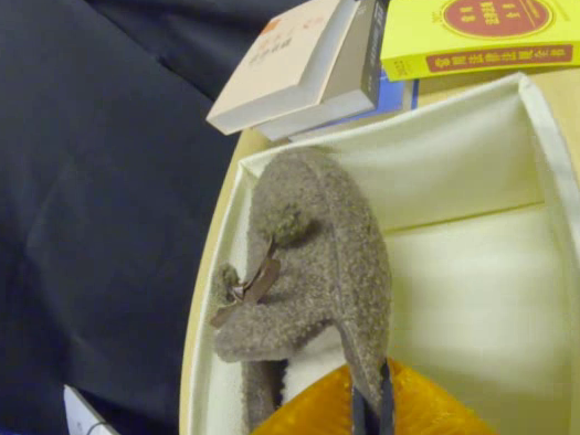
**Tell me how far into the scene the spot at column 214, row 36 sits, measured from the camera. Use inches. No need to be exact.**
30

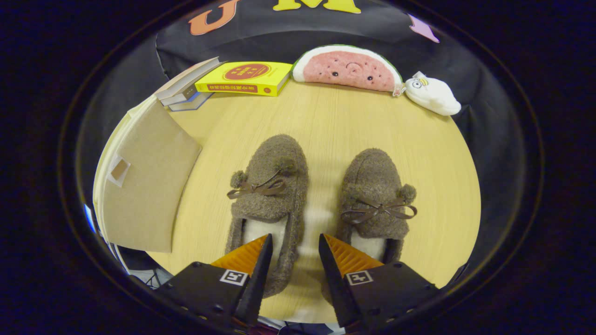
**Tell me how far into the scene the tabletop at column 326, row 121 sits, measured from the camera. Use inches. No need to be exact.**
11

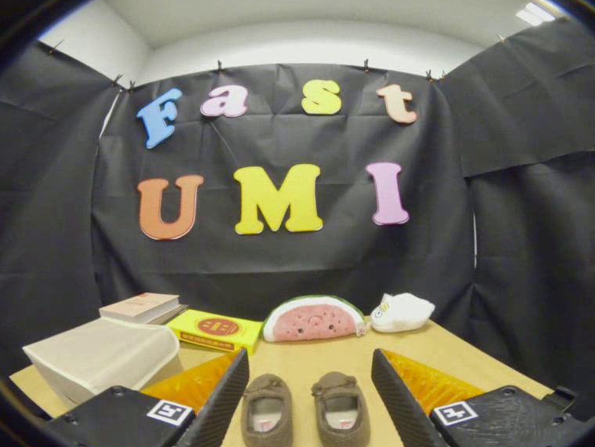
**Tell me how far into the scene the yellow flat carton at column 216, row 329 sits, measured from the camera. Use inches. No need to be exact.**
26

